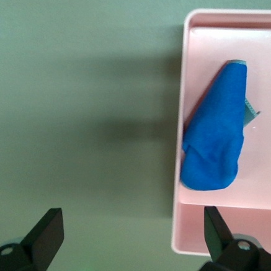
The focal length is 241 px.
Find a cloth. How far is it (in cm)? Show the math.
Position in the image: (217, 141)
Opposite edges: (202, 189), (231, 60)
Apparent span = sqrt((231 - 202)^2 + (189 - 60)^2) = 132 px
Physical span ≈ 20.2 cm
Depth = focal length * physical span / apparent span = 241 * 20.2 / 132 = 36.9 cm
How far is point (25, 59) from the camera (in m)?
0.374
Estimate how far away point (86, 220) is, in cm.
47.2
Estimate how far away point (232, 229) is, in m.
0.379
